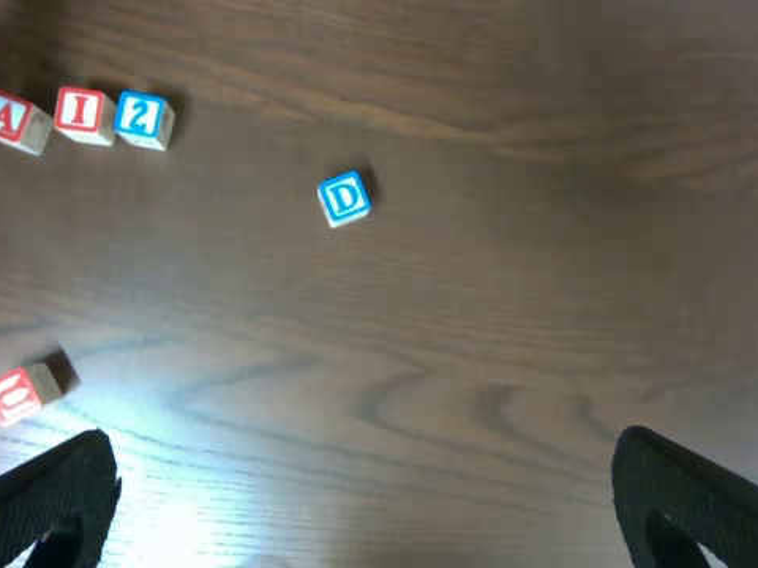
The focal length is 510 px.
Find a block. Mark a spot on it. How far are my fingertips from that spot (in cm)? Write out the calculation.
Where the fingertips would meet: at (356, 469), depth: about 9.5 cm
Block: at (16, 123), depth: about 34.6 cm
Ahead = object depth - fingertip depth = 34.6 - 9.5 = 25.1 cm
Right of the fingertips: about -23.2 cm
Down from the fingertips: about -14.3 cm
Total distance = sqrt(ahead^2 + right^2 + down^2) = sqrt(25.1^2 + (-23.2)^2 + (-14.3)^2) = 37.1 cm
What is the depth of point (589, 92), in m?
0.416
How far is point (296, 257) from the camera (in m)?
0.389
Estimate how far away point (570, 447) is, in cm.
40.1
